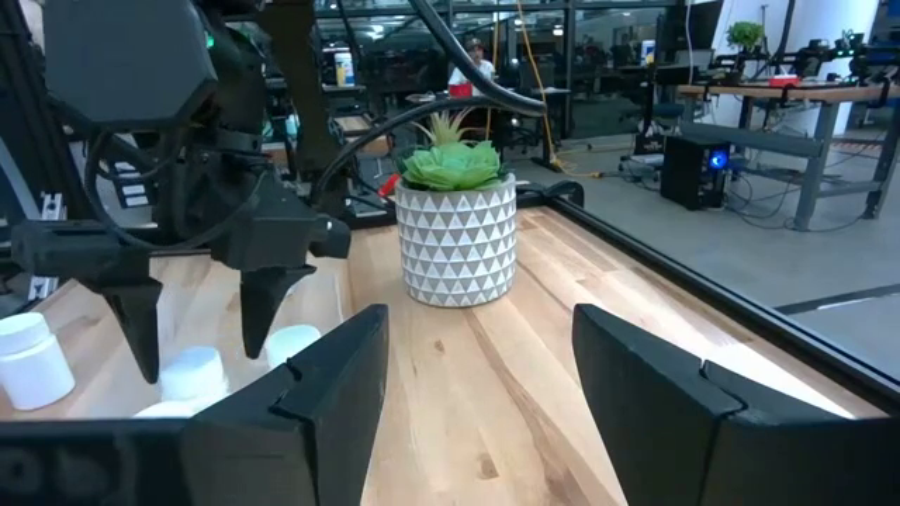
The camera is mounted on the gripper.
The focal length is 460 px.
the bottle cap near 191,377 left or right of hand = left
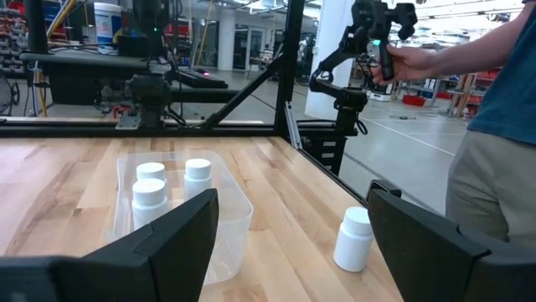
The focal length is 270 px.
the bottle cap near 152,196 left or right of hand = left
